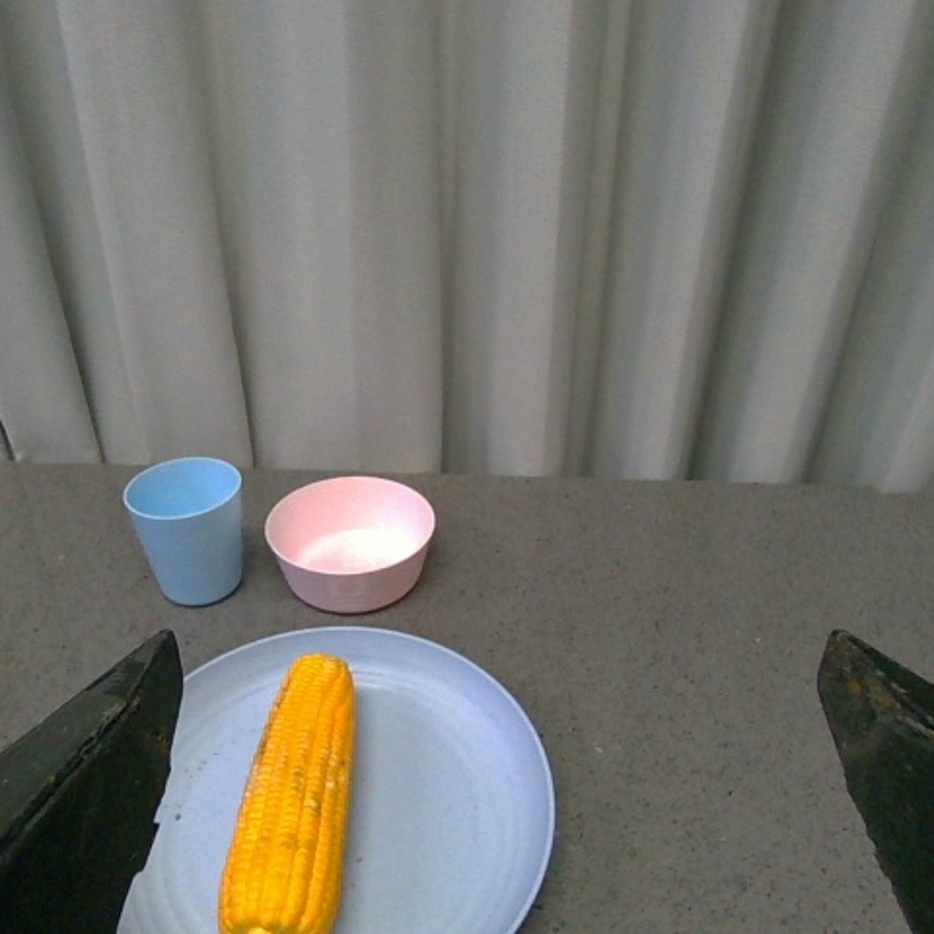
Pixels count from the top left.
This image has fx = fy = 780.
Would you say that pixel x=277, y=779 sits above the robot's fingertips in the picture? no
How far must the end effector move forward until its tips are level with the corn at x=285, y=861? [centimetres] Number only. 12
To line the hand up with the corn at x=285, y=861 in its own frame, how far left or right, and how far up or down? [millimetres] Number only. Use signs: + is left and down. 64, 226
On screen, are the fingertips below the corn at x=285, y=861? no
